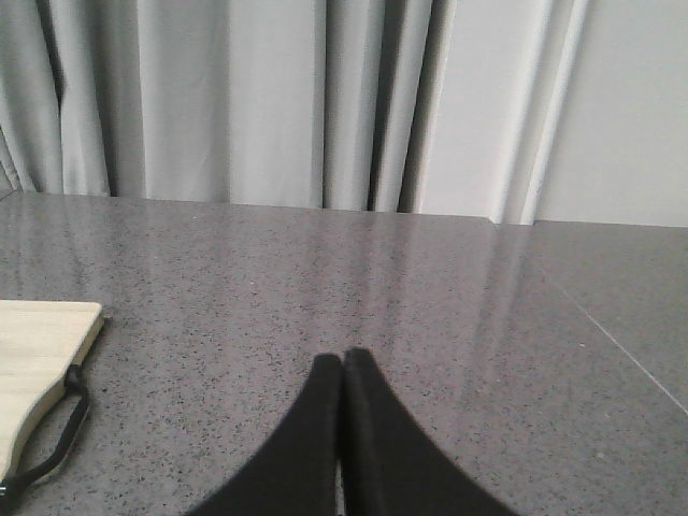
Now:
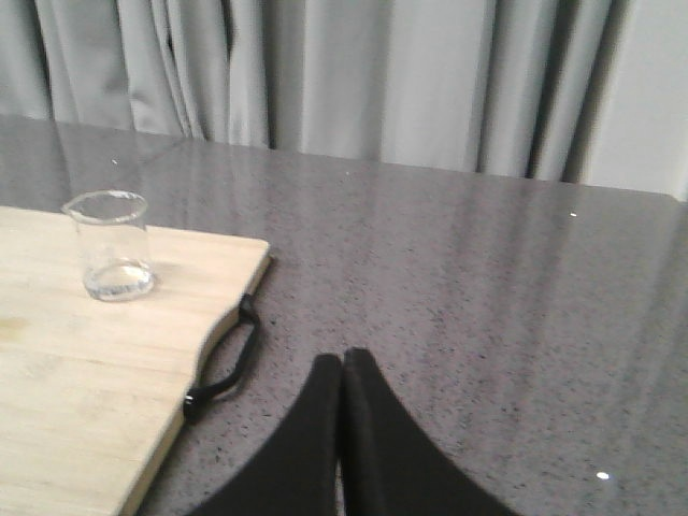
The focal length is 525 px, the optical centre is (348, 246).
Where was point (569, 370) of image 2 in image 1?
hidden
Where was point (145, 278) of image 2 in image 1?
out of view
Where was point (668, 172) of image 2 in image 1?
[484, 198]
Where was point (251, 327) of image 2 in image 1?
[78, 399]
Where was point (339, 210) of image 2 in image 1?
[183, 258]
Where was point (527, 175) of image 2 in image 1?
[367, 208]
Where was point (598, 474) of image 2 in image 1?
hidden
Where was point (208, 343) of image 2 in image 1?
[26, 425]
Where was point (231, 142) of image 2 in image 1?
[66, 192]
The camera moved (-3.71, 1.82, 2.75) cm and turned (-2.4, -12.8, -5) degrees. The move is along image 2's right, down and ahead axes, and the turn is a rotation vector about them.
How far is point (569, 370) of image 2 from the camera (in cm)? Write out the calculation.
Match in image 1: hidden, so can't triangulate
Depth by eye ≈ 35.2 cm
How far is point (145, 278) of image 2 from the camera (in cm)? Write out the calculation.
Match in image 1: out of view, so can't triangulate
Depth by eye ≈ 36.8 cm
